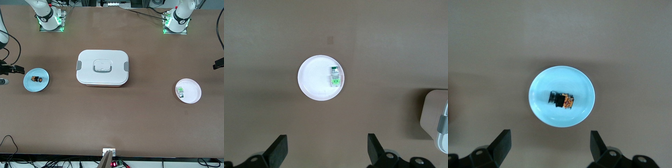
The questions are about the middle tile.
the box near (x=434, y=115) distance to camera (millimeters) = 510
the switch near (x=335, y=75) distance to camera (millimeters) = 531
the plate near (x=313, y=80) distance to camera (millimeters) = 555
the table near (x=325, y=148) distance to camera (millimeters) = 634
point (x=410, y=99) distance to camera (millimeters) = 598
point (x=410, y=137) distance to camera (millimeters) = 643
